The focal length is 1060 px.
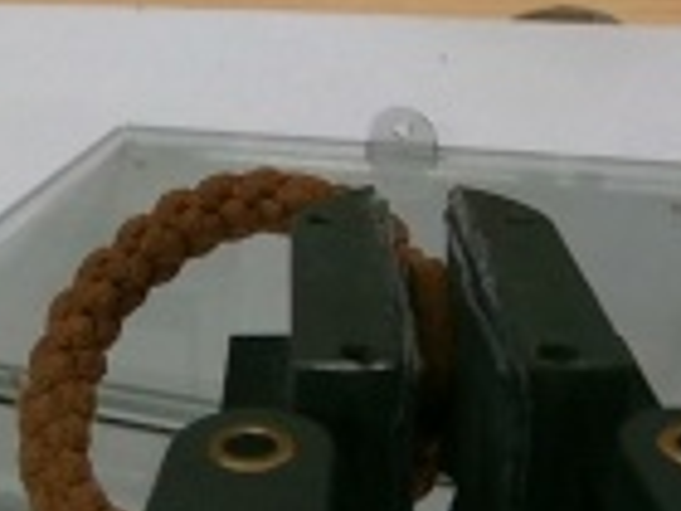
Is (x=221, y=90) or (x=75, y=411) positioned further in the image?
(x=221, y=90)

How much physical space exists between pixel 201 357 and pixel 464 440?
180 millimetres

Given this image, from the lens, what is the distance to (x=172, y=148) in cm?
32.4

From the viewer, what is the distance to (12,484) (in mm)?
244

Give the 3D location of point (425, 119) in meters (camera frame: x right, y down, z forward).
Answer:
(0.024, -0.038, 0.297)

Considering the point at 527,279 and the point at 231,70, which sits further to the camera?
the point at 231,70

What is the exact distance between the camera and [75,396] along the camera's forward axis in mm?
96

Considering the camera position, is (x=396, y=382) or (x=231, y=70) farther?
(x=231, y=70)

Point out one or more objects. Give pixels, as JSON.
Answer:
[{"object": "ring", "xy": [80, 333]}]

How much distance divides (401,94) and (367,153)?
0.097 ft

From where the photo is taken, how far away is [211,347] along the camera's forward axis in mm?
264

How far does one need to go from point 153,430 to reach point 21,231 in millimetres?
131

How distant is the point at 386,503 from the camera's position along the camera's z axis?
0.078m

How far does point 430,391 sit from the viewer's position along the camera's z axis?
0.307ft

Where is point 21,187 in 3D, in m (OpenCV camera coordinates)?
(-0.099, -0.021, 0.326)

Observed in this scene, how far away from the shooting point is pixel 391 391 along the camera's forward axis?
0.077 meters

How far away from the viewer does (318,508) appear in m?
0.065

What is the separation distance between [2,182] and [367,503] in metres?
0.276
